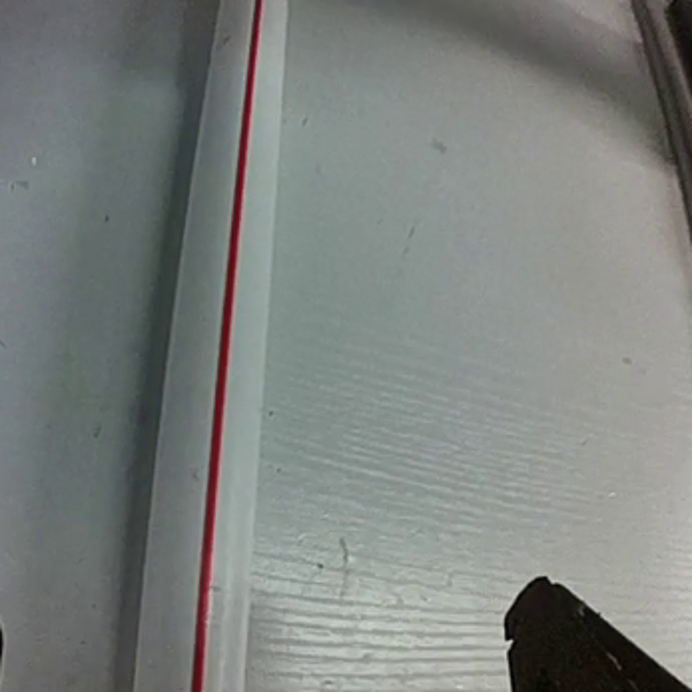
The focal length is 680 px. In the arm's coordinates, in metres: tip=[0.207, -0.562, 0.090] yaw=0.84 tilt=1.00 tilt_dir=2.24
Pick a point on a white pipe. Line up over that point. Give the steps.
White pipe: pixel (192, 623)
Where the gripper would land: (208, 629)
Gap right in the image: about -0.004 m
Gap up in the image: about 0.002 m
Image right, in the arm's axes = (cos(yaw), sin(yaw)) = (cos(0.84), sin(0.84)) = (0.667, 0.745)
Image up, in the arm's axes = (-sin(yaw), cos(yaw)) = (-0.745, 0.667)
Move = gap right * image right + gap up * image up = -0.004 * (0.667, 0.745) + 0.002 * (-0.745, 0.667) = (-0.004, -0.002) m
Goal = tip + move = (0.207, -0.562) + (-0.004, -0.002) = (0.203, -0.564) m
Distance to move = sqrt((-0.004)^2 + (-0.002)^2) = 0.004 m
Lined up before moving (within 0.02 m)? 0.004 < 0.02, so yes
